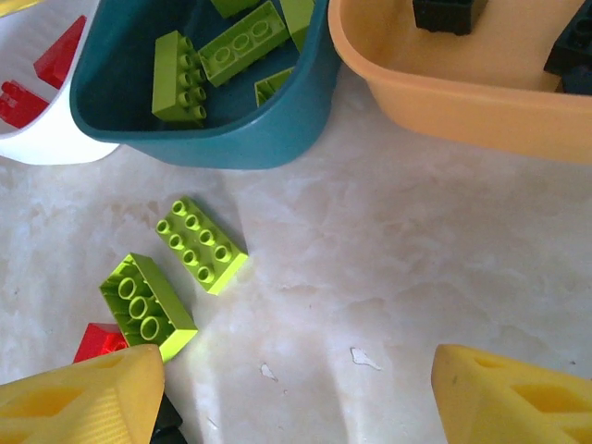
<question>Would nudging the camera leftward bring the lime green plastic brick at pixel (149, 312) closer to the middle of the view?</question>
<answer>Yes</answer>
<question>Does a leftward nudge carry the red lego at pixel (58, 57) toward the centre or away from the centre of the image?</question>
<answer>Away from the centre</answer>
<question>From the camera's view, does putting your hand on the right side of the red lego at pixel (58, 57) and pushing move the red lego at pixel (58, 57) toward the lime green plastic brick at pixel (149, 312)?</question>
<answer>No</answer>
